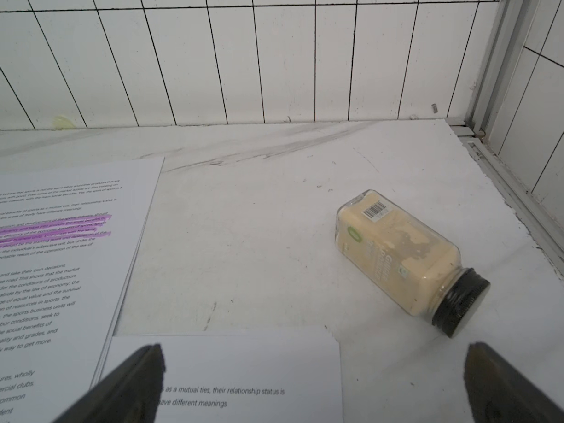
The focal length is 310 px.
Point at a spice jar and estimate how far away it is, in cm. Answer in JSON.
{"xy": [404, 256], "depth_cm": 20.0}
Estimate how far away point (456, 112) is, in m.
0.460
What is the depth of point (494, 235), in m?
0.286
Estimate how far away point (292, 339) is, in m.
0.209
